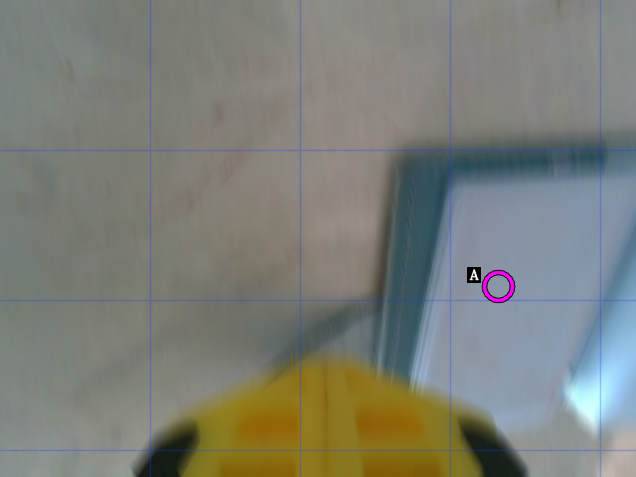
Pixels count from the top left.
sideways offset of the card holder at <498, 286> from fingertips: Right 45 millimetres.
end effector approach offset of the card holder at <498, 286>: 22 millimetres.
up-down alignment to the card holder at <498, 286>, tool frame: Up 10 millimetres.
